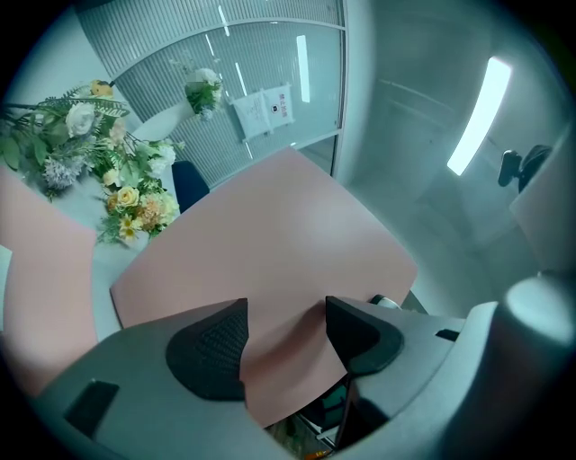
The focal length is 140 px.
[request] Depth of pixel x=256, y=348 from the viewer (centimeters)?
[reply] Roughly 8.4 cm
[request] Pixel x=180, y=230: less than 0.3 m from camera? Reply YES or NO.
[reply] YES
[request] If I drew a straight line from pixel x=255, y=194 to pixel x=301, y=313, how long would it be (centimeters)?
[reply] Roughly 10.7 cm
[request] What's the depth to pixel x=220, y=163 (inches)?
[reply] Roughly 39.1 in
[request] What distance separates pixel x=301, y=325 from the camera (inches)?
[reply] Roughly 3.6 in
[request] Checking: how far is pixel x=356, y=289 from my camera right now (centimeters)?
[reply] Roughly 10.0 cm
